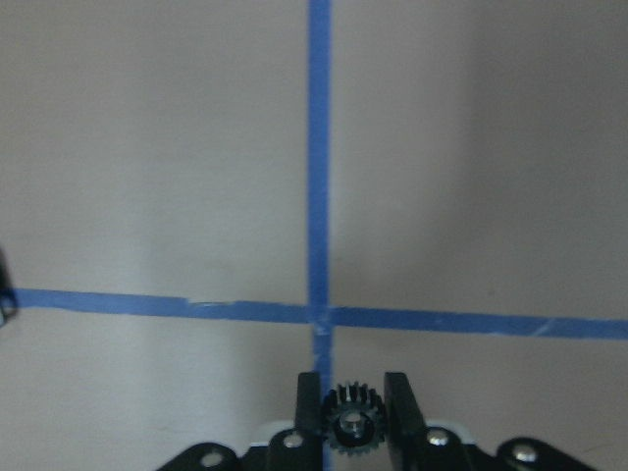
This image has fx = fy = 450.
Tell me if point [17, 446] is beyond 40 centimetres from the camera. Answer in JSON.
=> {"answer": false}
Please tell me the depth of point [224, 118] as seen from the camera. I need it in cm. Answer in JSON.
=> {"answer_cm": 20.1}
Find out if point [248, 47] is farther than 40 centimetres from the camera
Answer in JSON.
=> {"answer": false}
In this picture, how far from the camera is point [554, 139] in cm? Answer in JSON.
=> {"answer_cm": 19.6}
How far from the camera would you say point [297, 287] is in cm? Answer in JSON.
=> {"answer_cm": 21.2}
